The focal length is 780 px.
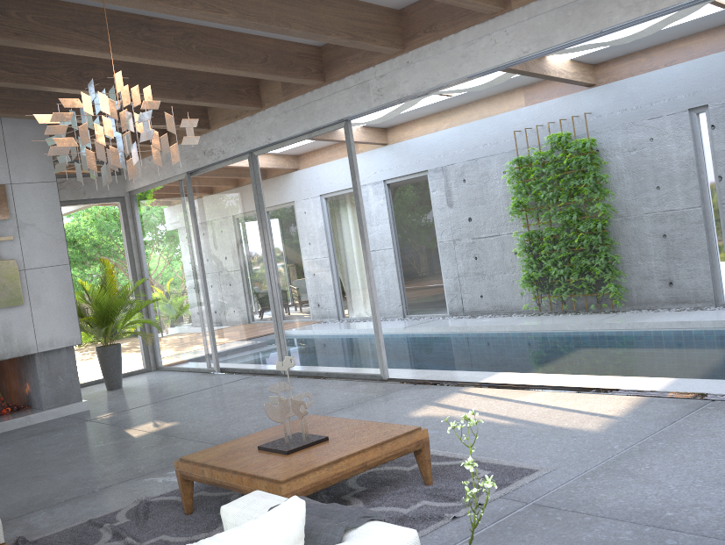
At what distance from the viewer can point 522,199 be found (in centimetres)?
1123

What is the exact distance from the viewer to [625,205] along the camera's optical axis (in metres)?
10.3

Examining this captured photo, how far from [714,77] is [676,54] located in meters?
0.63

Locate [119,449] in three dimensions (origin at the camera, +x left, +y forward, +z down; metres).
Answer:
(2.09, 6.77, 1.52)

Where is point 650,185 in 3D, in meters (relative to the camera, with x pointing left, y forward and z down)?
(-3.75, 10.01, -1.13)

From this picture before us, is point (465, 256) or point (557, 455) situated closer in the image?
point (557, 455)

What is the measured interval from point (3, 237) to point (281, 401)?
549 cm

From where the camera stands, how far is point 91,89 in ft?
12.8

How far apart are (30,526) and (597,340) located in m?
6.27

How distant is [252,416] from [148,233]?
16.8 ft

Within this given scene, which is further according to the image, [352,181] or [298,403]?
[352,181]

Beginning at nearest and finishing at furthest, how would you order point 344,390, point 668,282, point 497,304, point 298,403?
1. point 298,403
2. point 344,390
3. point 668,282
4. point 497,304

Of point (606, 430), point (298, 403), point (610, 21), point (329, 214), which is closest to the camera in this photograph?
point (298, 403)

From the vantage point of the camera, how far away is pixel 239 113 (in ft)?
30.2

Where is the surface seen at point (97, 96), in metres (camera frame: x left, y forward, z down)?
(1.32, 3.88, -0.88)

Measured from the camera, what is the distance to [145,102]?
12.8 feet

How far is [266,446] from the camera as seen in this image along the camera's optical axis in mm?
4526

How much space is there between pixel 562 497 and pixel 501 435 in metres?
1.34

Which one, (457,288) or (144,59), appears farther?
(457,288)

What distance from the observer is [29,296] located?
8800 millimetres

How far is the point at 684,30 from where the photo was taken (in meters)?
9.22

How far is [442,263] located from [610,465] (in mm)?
8664

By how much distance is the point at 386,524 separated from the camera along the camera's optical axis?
8.53 ft
